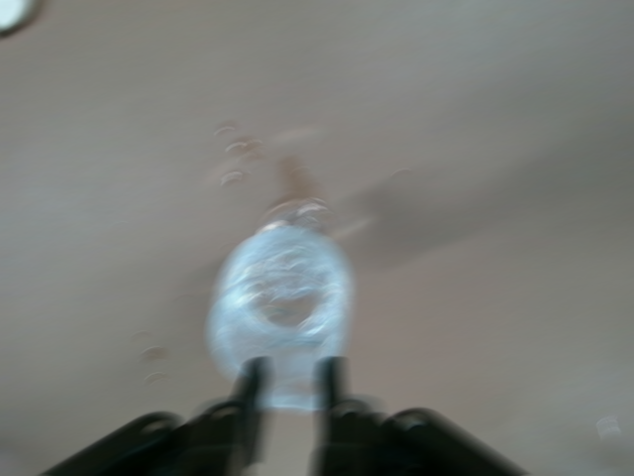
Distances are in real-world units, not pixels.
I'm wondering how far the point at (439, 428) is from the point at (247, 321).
Straight line: 114 millimeters.
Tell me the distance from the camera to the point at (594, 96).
Estimated at 340 millimeters.
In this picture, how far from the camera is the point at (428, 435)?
It's roughly 102 millimeters from the lens.
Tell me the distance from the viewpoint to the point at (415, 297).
394 millimeters, roughly.
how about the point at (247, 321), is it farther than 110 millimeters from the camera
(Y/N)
Y
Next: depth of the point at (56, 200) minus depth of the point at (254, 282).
155 millimeters, approximately.
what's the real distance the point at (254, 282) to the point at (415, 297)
That's roughly 227 millimeters.
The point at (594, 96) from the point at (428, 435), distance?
approx 370 millimeters
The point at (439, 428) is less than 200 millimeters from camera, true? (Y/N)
Y
